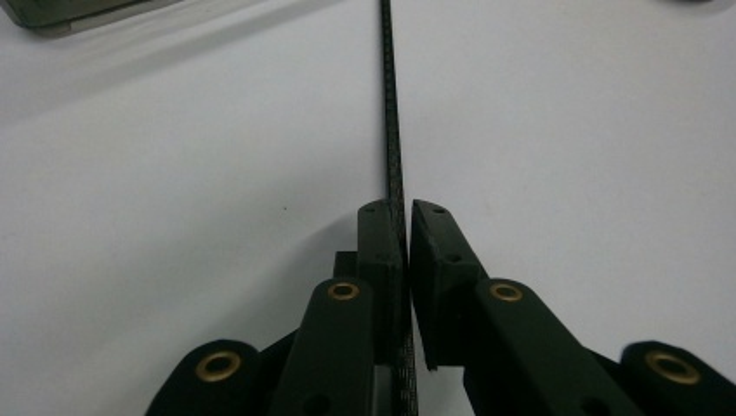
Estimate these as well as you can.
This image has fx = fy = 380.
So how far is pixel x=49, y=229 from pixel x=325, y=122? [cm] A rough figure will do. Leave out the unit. 9
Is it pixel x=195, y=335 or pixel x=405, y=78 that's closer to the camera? pixel x=195, y=335
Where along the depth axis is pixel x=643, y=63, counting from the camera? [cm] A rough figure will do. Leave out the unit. 17
